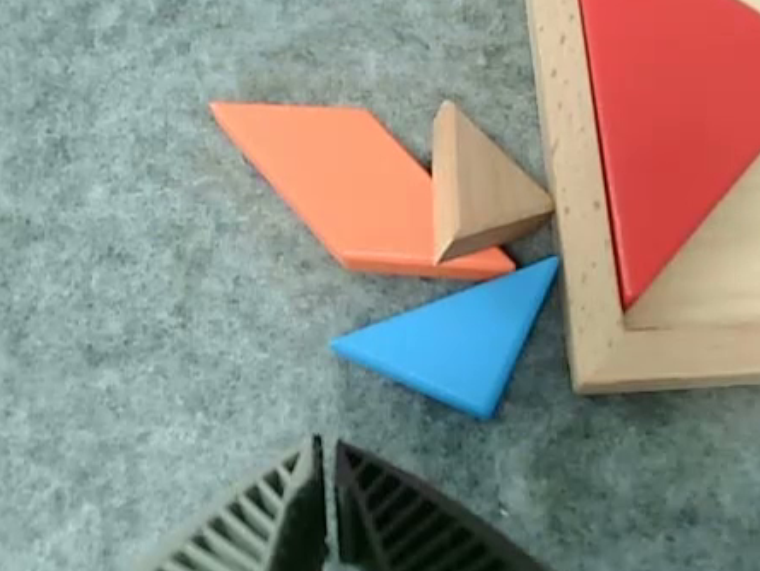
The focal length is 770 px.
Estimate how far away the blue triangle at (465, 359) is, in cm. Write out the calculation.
True span ≈ 2.5 cm
Edge pixels: (442, 298), (488, 418)
Span in the image = √((488 - 442)² + (418 - 298)²) = 129 px
Depth = focal length · true span / span in the image = 770 · 2.5 / 129 = 14.9 cm
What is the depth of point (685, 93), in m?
0.152
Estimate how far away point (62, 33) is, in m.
0.185
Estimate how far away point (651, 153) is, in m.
0.150
